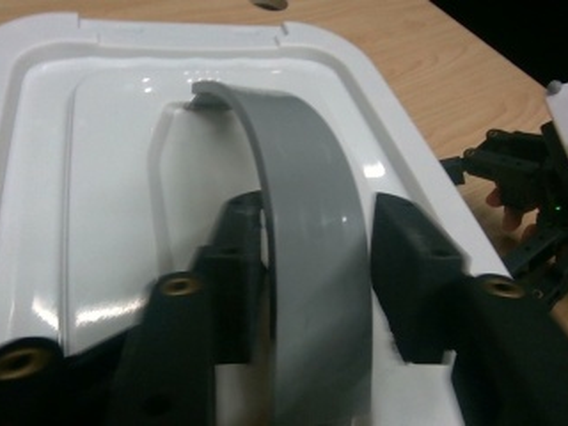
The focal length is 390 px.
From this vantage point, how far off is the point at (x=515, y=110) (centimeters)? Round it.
Approximately 44 centimetres.
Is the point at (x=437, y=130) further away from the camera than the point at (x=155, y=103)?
Yes.
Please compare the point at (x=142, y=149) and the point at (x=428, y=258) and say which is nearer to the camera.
The point at (x=428, y=258).
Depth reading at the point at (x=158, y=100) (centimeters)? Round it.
Approximately 17 centimetres.
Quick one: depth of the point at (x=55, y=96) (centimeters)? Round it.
Approximately 17 centimetres.
